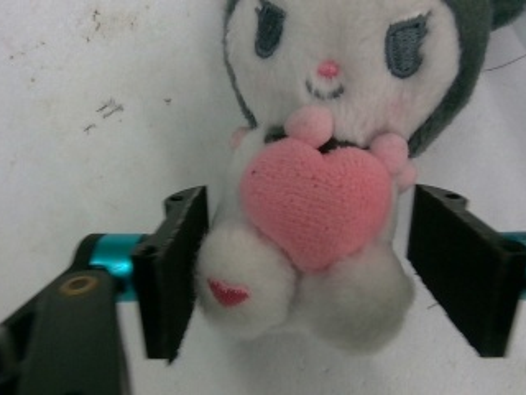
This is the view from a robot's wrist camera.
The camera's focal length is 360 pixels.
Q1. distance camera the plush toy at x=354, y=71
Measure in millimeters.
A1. 72 millimeters

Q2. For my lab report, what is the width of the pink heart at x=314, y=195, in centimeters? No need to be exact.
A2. 3 centimeters

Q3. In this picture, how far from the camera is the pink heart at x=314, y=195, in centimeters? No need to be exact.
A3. 7 centimeters

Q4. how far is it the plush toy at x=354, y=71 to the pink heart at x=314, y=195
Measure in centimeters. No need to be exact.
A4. 3 centimeters

